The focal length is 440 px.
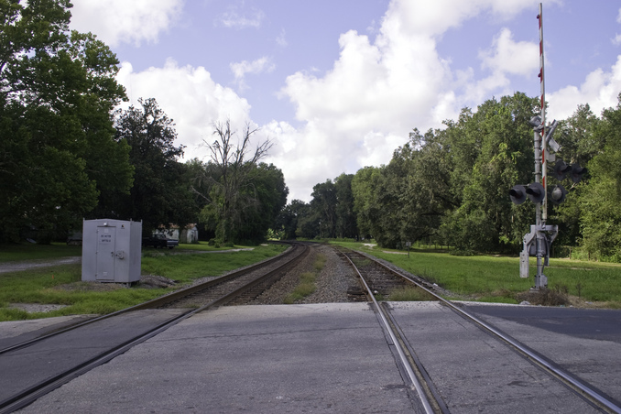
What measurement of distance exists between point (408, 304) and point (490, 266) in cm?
1739

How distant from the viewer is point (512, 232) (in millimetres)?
43438

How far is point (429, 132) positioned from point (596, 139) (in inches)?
835

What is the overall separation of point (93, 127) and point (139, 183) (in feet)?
35.4

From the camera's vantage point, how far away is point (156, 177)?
41031mm

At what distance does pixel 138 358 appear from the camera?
5957 mm

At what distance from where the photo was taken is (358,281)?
16.4 m

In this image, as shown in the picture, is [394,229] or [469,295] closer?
[469,295]

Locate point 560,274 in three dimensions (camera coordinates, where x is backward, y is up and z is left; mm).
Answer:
(-19469, -2961, -10979)

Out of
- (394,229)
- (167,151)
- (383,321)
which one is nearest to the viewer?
(383,321)

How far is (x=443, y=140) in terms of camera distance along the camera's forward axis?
183 ft

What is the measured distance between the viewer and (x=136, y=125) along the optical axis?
140 feet

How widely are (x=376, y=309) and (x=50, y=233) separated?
39.9 m

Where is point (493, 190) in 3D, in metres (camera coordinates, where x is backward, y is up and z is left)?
(-43.41, 1.66, -17.92)

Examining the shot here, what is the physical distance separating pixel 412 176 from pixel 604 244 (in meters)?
21.5

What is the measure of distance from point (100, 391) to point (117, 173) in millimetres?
29461

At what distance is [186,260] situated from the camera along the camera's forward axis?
2589 cm

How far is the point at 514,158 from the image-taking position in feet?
142

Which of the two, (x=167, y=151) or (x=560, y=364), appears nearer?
(x=560, y=364)

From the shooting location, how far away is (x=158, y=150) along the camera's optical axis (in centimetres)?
4338

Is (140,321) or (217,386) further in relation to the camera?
(140,321)

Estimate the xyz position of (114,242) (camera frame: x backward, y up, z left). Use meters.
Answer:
(-14.62, -1.16, 6.49)

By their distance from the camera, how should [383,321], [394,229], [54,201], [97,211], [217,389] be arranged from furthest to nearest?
[394,229] > [97,211] > [54,201] > [383,321] > [217,389]
